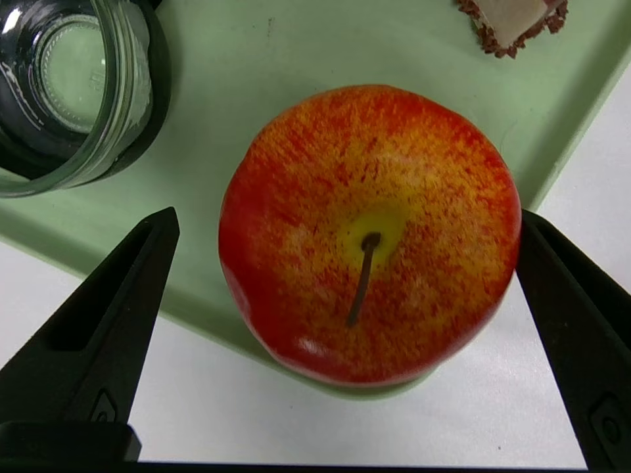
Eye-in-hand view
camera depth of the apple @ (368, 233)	3.8 inches.
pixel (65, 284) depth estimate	6.9 inches.
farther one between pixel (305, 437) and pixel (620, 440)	Pixel (305, 437).
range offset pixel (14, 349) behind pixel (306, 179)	3.5 inches.
